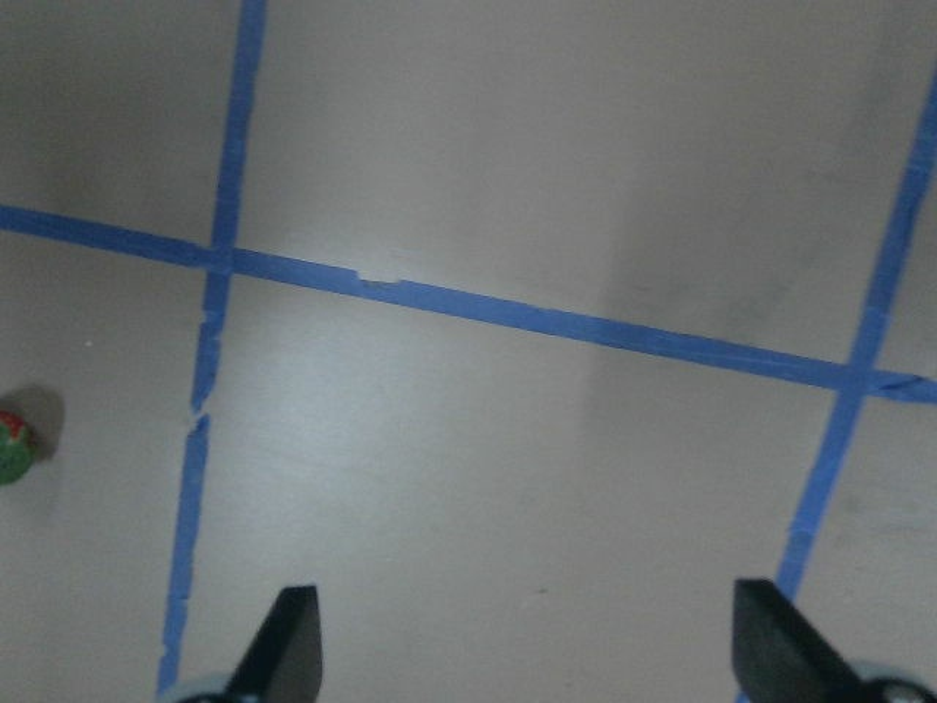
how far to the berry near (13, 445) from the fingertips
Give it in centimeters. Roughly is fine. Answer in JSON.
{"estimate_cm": 23}

